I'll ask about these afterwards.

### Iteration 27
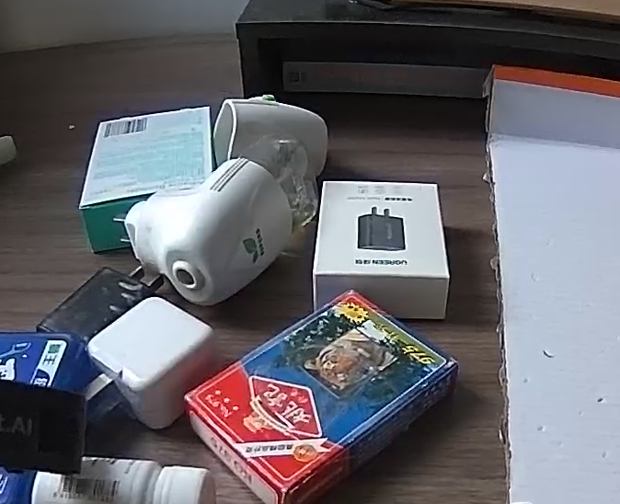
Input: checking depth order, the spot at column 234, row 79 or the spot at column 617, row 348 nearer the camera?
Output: spot at column 617, row 348
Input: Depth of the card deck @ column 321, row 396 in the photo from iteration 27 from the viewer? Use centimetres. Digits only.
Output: 24.4
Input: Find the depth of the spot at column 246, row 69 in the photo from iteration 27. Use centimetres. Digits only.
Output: 42.9

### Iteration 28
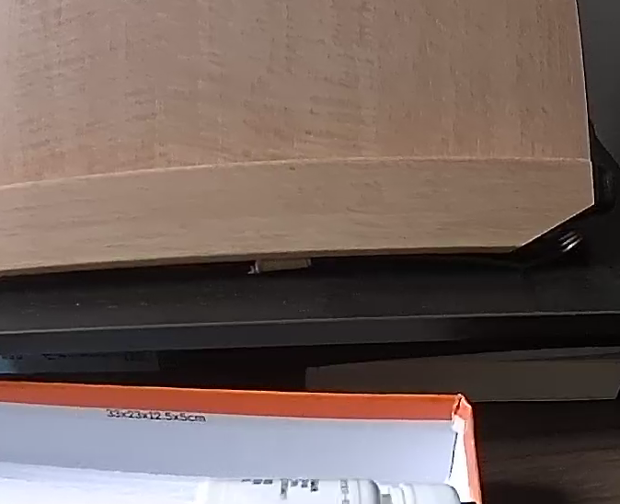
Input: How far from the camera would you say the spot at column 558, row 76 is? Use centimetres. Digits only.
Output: 26.3

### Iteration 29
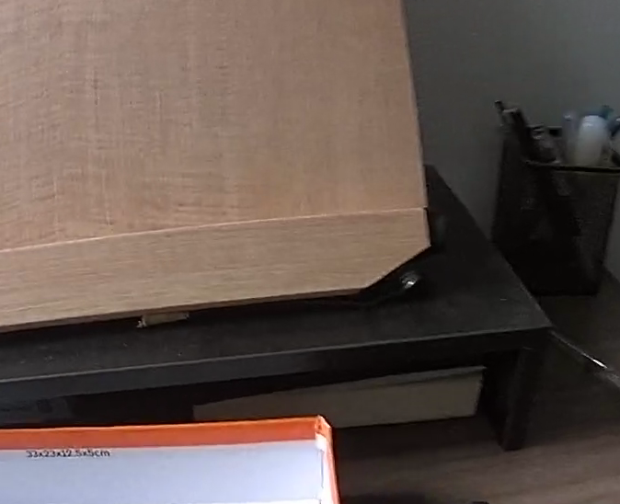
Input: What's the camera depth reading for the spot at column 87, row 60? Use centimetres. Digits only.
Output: 31.3
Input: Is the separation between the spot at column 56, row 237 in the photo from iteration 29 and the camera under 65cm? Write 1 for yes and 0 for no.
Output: 1
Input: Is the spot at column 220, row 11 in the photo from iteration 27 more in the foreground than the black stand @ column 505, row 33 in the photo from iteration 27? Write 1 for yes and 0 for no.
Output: 0
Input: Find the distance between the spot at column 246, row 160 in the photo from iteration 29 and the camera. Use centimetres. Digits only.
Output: 31.6
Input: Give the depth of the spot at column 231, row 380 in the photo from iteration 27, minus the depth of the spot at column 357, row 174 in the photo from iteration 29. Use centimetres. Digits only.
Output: -7.0
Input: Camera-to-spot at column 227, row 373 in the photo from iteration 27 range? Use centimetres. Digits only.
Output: 25.3
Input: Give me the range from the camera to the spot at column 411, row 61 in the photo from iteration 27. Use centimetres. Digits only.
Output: 46.6
